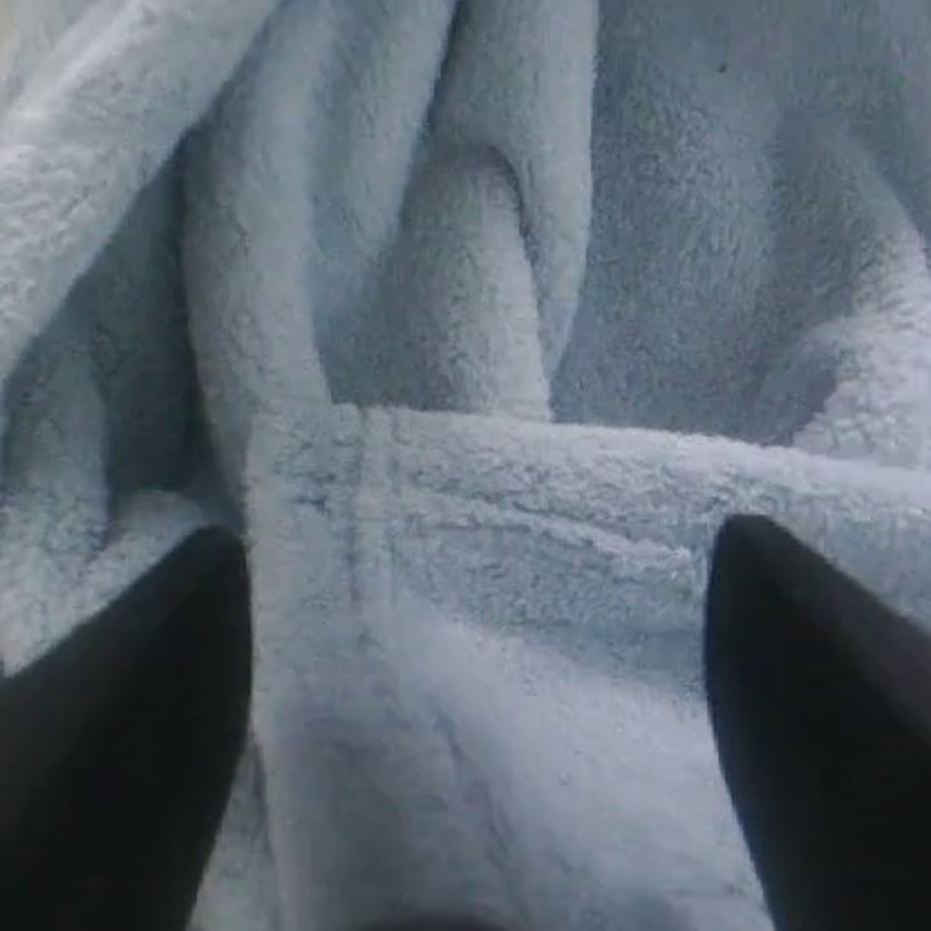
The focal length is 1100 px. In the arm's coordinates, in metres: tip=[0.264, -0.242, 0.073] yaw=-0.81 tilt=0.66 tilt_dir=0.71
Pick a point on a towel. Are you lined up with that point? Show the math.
Towel: pixel (455, 236)
Going straight down, the gripper lands at: (468, 673)
Error right in the image: about -0.004 m
Error up in the image: about 0.071 m
Image right, in the arm's axes = (cos(yaw), sin(yaw)) = (cos(-0.81), sin(-0.81)) = (0.689, -0.724)
Image up, in the arm's axes = (-sin(yaw), cos(yaw)) = (0.724, 0.689)
Move = error right * image right + error up * image up = -0.004 * (0.689, -0.724) + 0.071 * (0.724, 0.689) = (0.049, 0.052) m
New position = tip + move = (0.264, -0.242) + (0.049, 0.052) = (0.313, -0.190) m
Length of the move = sqrt(0.049^2 + 0.052^2) = 0.071 m
Lined up (within 0.02 m)? 0.071 >= 0.02, so no
